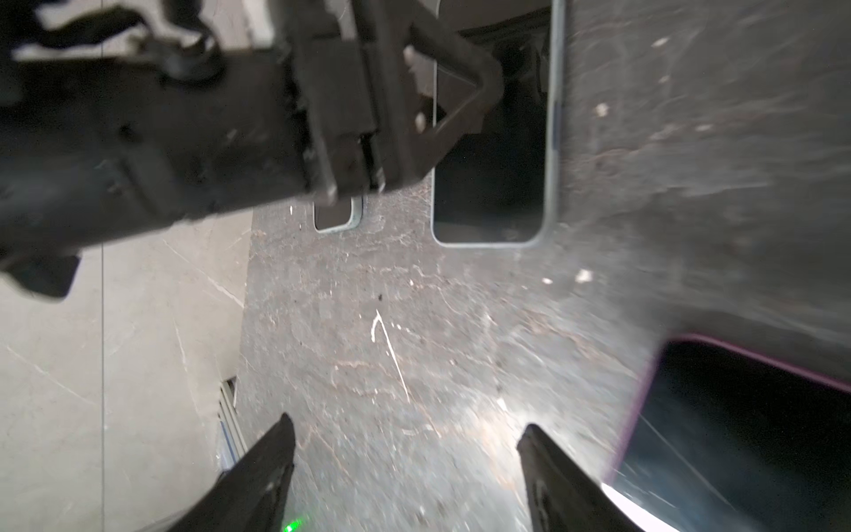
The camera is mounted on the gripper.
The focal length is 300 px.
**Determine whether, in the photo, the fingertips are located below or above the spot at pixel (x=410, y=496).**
above

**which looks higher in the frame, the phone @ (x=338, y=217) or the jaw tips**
the phone @ (x=338, y=217)

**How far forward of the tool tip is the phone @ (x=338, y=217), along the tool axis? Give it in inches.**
7.9in

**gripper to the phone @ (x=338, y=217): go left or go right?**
left

